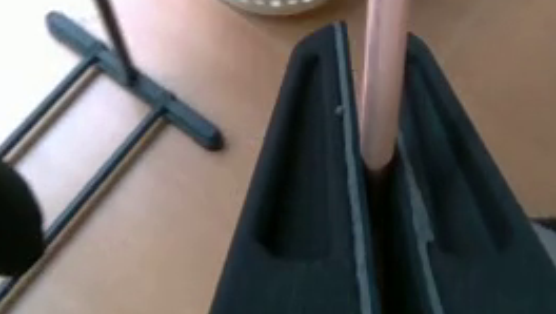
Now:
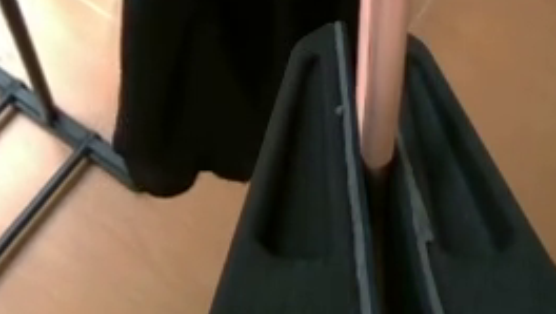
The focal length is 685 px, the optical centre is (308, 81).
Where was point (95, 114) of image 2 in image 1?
[172, 75]
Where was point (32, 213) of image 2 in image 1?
[112, 167]
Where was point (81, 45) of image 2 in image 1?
[157, 7]
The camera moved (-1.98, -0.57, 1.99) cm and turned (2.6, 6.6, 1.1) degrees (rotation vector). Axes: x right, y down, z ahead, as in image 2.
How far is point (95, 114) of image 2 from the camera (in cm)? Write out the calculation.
Same point in image 1: (172, 75)
Lens distortion: small
Corrected for the turn = (172, 75) rotated by (-2.6, -6.6, -1.1) degrees = (88, 110)
Disparity in x = 88 − 95 = -7 px, too small to triangulate
Depth by eye ≈ 120.7 cm
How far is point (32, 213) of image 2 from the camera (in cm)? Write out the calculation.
Same point in image 1: (112, 167)
Lens distortion: small
Corrected for the turn = (112, 167) rotated by (-2.6, -6.6, -1.1) degrees = (24, 208)
Disparity in x = 24 − 32 = -8 px, too small to triangulate
Depth by eye ≈ 110.2 cm
